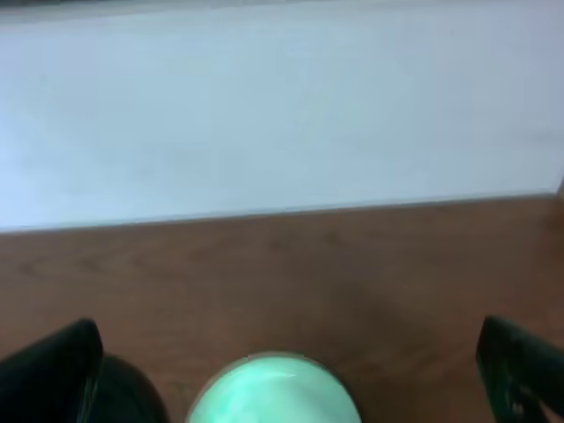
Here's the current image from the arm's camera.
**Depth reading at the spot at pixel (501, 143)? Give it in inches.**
About 26.4 inches.

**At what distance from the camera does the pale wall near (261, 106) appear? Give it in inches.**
About 23.7 inches.

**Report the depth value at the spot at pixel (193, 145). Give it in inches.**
About 24.9 inches.

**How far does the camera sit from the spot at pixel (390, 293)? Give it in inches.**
About 22.2 inches.

